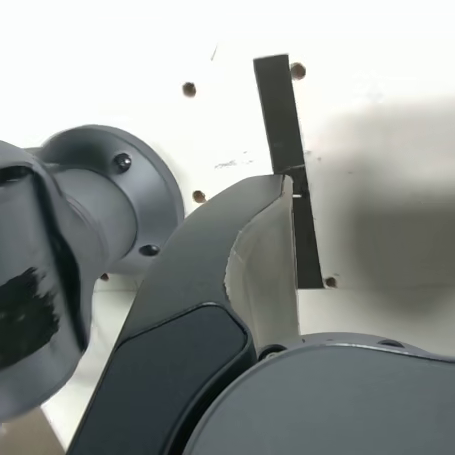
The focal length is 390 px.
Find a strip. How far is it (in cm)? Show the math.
Position in the image: (289, 166)
Edge pixels: (270, 56), (306, 288)
Span in the image = sqrt((306 - 270)^2 + (288 - 56)^2) = 235 px
Physical span: about 14.8 cm
Depth = focal length * physical span / span in the image = 390 * 14.8 / 235 = 24.6 cm
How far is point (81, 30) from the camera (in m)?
0.222
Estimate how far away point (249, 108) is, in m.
0.223
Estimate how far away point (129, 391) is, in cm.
6.1
